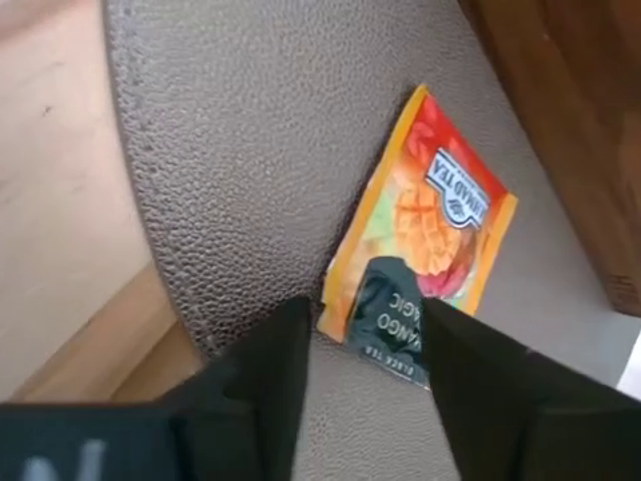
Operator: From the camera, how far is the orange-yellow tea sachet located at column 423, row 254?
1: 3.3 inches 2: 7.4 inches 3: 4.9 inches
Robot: 3
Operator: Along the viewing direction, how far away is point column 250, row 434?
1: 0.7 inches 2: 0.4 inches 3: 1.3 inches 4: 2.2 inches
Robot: 4
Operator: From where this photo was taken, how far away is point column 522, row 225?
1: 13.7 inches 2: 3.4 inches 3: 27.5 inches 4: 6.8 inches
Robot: 4
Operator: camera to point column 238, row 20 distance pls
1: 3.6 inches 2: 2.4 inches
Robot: 1
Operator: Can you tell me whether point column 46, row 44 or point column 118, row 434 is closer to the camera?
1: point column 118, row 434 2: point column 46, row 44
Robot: 1
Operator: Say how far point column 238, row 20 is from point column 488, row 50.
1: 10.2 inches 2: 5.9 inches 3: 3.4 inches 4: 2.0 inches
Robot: 3
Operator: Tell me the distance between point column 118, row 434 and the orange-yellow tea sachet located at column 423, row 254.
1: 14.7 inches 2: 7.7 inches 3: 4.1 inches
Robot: 3
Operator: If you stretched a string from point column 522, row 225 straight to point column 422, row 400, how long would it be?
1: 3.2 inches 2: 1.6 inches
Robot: 1
